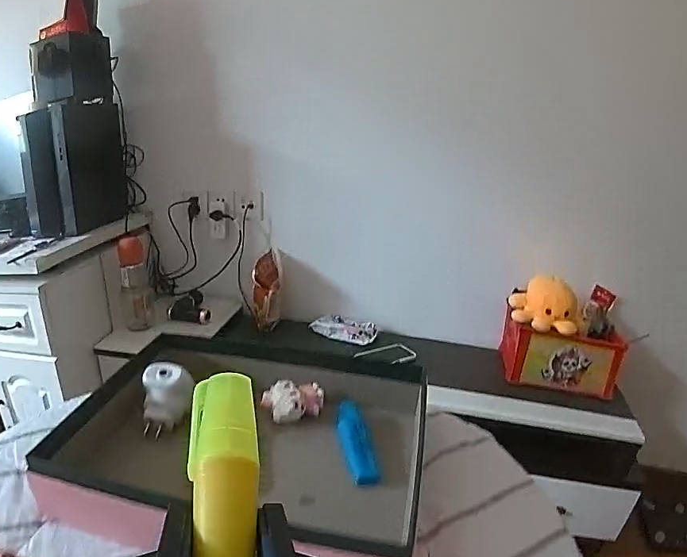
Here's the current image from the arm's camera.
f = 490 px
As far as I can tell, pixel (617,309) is 1.27 m from the camera.
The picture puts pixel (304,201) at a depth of 1.34 m.
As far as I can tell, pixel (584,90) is 1.14 m from the camera.
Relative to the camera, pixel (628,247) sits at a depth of 1.22 m.
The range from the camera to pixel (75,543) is 0.26 m.
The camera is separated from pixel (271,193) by 1.34 m.
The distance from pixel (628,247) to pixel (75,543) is 1.42 m.
